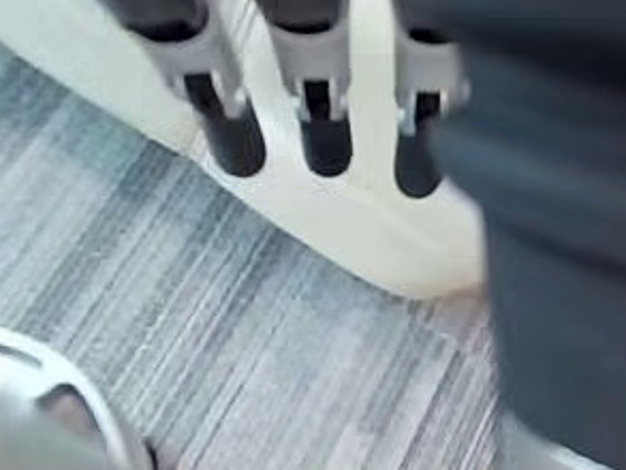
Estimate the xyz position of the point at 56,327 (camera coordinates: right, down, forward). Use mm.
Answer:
(-201, 76, 531)

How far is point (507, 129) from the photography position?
6.9 centimetres

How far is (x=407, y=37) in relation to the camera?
12.5cm

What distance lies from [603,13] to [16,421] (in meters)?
0.16

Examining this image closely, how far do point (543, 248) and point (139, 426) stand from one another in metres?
0.51

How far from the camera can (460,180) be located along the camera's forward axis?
76 millimetres

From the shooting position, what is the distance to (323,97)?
16.1 centimetres

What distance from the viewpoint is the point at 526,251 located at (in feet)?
0.24

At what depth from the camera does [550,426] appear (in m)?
0.08

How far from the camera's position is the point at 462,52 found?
0.244 ft

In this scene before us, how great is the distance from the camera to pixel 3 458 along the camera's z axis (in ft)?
0.50

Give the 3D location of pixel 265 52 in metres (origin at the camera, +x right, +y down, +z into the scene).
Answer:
(-0.023, -0.094, 0.353)

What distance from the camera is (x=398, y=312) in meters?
0.62

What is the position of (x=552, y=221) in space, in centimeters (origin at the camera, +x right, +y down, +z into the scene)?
(2.6, -0.2, 6.7)

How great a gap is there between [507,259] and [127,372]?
506 millimetres
